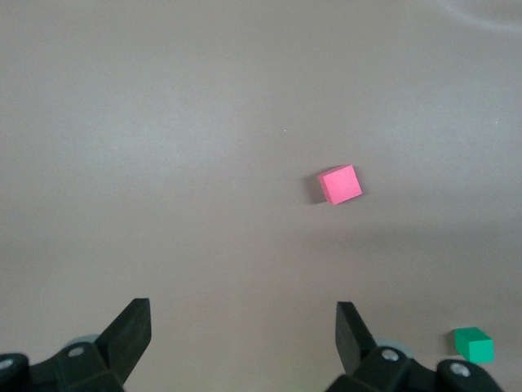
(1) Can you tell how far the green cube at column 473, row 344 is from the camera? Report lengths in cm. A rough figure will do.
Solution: The depth is 65cm.
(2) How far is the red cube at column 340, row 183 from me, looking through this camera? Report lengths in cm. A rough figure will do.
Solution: Roughly 60cm from the viewpoint.
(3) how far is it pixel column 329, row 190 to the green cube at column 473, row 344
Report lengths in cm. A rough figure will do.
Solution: That's roughly 45cm.
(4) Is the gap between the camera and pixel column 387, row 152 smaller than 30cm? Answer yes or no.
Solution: no
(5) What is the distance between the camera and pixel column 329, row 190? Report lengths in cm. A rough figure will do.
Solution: I'd estimate 60cm.
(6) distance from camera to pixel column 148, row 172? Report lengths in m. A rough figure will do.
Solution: Estimated at 0.66m.
